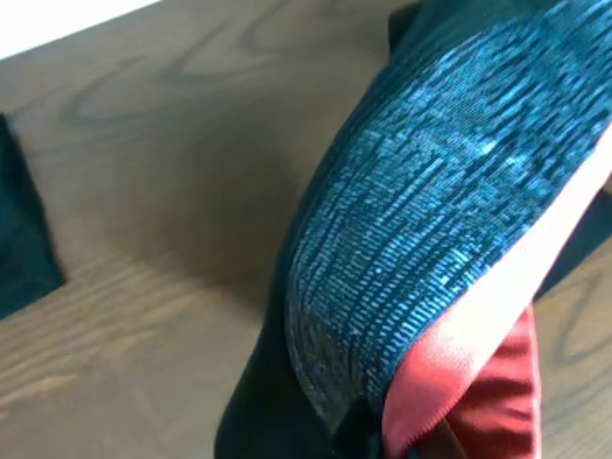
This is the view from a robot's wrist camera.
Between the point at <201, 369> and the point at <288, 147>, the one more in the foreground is the point at <201, 369>.
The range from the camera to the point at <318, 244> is 92 mm.
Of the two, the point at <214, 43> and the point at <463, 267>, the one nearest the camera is the point at <463, 267>.
